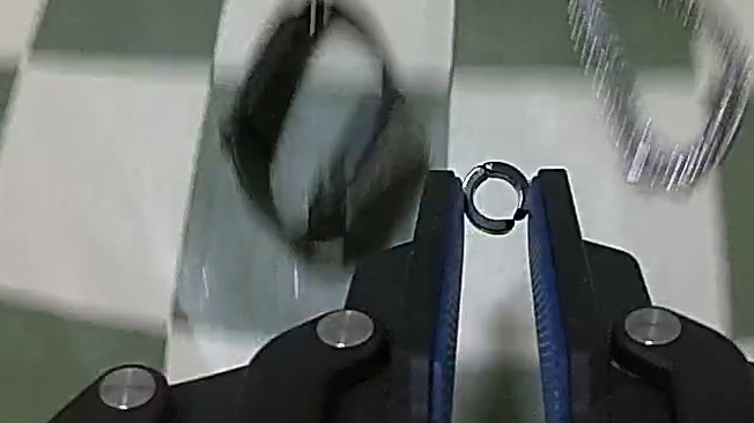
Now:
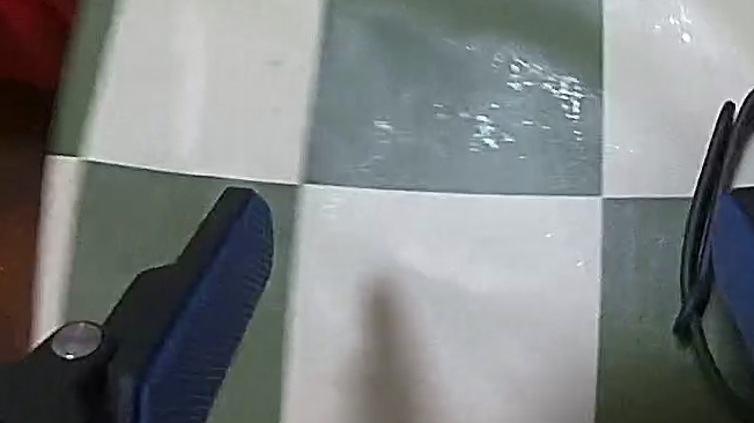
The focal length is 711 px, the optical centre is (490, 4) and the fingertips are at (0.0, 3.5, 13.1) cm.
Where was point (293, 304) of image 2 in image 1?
[0, 149]
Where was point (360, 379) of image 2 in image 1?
[34, 206]
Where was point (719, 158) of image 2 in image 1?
[287, 59]
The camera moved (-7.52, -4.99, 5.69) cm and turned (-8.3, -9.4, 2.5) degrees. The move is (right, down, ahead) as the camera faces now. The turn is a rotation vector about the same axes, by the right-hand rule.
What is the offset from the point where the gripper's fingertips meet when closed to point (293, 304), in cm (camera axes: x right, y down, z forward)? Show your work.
Match in image 1: (0, 149)
Lens distortion: large, but it has little effect on this depth
Corrected for the turn = (0, 149) rotated by (8.3, 9.4, -2.5) degrees = (167, 52)
Shift in y = 52 - 304 = -252 px
Pixels from centre = 52 - 4 = 48 px
Depth = (focal length · move down - pixels from centre · move ahead) / shift = (711 · (-4.99) - 48 · 5.69) / (-252) = (-3547.89 - 273.12) / (-252) = -3821.01 / (-252) = 15.2 cm
Right of the camera ≈ -4.6 cm
Down from the camera ≈ 7.1 cm
From the fingertips = (right, down, depth) - fingertips = (-4.6, 7.1, 15.2) - (0.0, 3.5, 13.1) = (-4.6, 3.6, 2.1) cm
Between the fingers? no
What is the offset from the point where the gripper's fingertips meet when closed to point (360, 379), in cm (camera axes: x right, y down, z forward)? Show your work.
Match in image 1: (34, 206)
Lens distortion: large, but it has little effect on this depth
Corrected for the turn = (34, 206) rotated by (8.3, 9.4, -2.5) degrees = (201, 101)
Shift in y = 101 - 379 = -278 px
Pixels from centre = 101 - 4 = 97 px
Depth = (focal length · move down - pixels from centre · move ahead) / shift = (711 · (-4.99) - 97 · 5.69) / (-278) = (-3547.89 - 551.93) / (-278) = -4099.82 / (-278) = 14.7 cm
Right of the camera ≈ -3.0 cm
Down from the camera ≈ 8.7 cm
From the fingertips = (right, down, depth) - fingertips = (-3.0, 8.7, 14.7) - (0.0, 3.5, 13.1) = (-3.0, 5.2, 1.6) cm
Between the fingers? no
